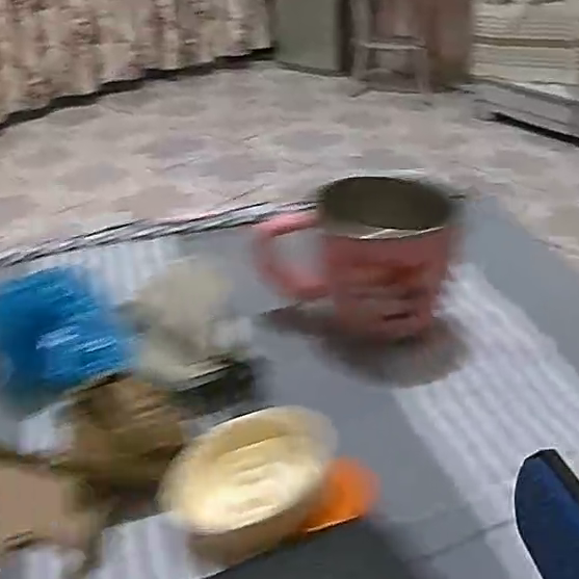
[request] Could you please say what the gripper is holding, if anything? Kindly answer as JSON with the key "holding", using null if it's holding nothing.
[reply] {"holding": null}
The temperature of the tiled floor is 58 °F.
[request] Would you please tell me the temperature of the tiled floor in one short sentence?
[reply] The tiled floor is at 58 °F.
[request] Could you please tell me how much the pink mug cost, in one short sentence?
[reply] I can't tell the mug's price from the photo.
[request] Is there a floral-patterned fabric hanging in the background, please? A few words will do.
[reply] Yes, at the upper left.
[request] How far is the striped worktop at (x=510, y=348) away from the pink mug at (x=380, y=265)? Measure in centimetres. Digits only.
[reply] 9.2
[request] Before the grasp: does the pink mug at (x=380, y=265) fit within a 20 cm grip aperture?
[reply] yes
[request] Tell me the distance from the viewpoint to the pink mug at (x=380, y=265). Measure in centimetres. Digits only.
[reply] 29.3
